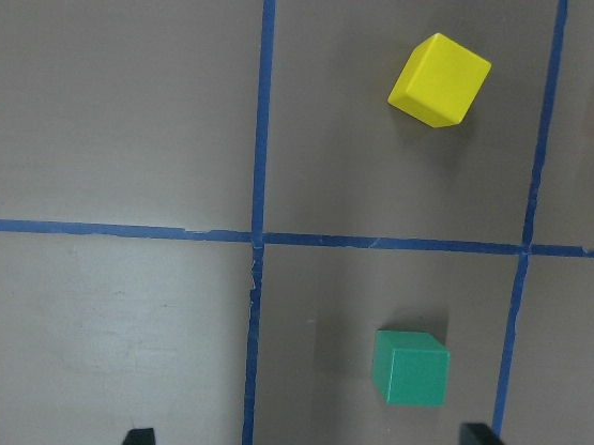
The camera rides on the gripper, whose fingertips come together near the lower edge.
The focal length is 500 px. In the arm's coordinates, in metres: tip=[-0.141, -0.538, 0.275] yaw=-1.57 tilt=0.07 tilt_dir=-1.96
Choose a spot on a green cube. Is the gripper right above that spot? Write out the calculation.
Green cube: at (410, 361)
Where the gripper would land: (260, 279)
Offset right in the picture ≈ 0.119 m
Offset up in the picture ≈ -0.064 m
Picture right, in the arm's axes = (cos(yaw), sin(yaw)) = (cos(-1.57), sin(-1.57)) = (0.001, -1.000)
Picture up, in the arm's axes = (-sin(yaw), cos(yaw)) = (1.000, 0.001)
Move = offset right * picture right + offset up * picture up = 0.119 * (0.001, -1.000) + (-0.064) * (1.000, 0.001) = (-0.064, -0.119) m
New position = tip + move = (-0.141, -0.538) + (-0.064, -0.119) = (-0.205, -0.657) m
Distance to move = sqrt((-0.064)^2 + (-0.119)^2) = 0.135 m
Lined up (within 0.02 m)? 0.135 >= 0.02, so no
